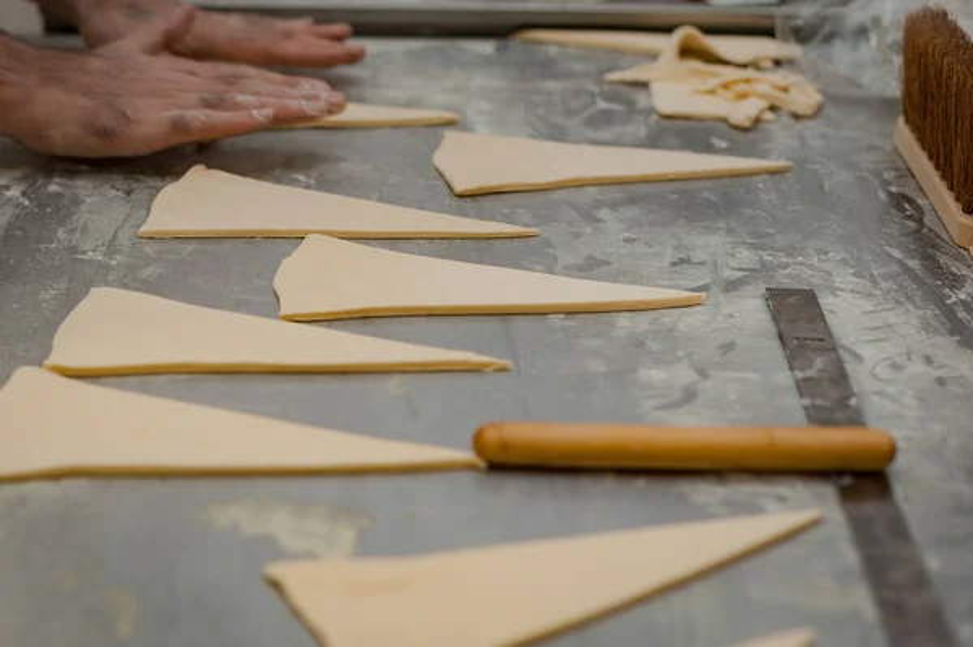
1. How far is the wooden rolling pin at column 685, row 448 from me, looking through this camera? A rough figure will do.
around 84 cm
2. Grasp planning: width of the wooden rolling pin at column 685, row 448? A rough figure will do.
around 2 cm
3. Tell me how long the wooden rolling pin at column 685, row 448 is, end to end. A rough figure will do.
around 22 cm
